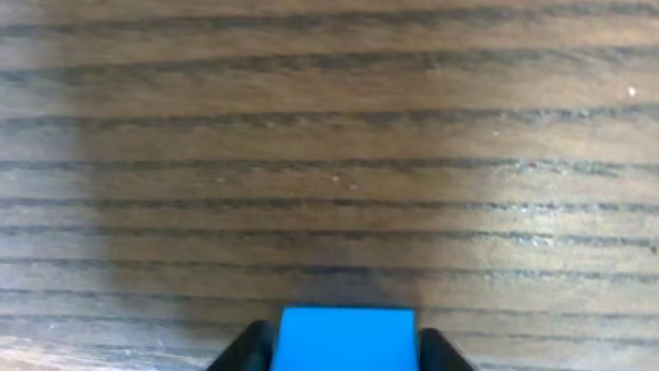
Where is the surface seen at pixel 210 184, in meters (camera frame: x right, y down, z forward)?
(-0.022, 0.000, 0.094)

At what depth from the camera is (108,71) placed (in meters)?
0.087

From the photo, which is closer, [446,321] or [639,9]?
[639,9]

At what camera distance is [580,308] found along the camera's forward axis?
0.099 meters

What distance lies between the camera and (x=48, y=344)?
0.360 ft

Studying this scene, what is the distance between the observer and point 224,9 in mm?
82

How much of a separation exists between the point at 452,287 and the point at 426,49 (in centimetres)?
4.7

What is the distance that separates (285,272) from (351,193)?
21mm

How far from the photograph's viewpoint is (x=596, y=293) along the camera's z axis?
0.097 meters

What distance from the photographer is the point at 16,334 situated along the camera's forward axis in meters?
0.109

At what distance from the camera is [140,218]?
0.097 m

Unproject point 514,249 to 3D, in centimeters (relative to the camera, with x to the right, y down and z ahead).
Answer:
(3.5, 1.2, 9.5)

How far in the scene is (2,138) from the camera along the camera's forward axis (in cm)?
9.2

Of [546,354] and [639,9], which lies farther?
[546,354]

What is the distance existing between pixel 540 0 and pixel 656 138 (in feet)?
0.106

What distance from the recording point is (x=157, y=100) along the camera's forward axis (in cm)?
8.9

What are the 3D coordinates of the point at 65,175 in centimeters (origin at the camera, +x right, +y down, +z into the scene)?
(-4.9, -0.2, 9.5)

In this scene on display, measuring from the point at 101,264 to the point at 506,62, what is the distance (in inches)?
3.37

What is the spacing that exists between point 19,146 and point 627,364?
0.422ft
